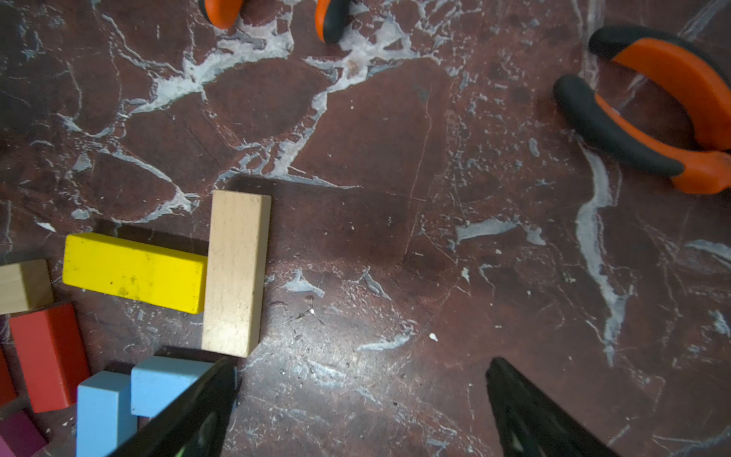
1. hmm, the yellow bar near (133, 270)... left of my hand or right?
Left.
2. How much more must the gripper move forward for its fingers to be level with the small painted red block near (54, 354)? Report lengths in centimetres.
~4.7 centimetres.
3. Left or right of the claw is the small painted red block near (54, 354)?
Left.
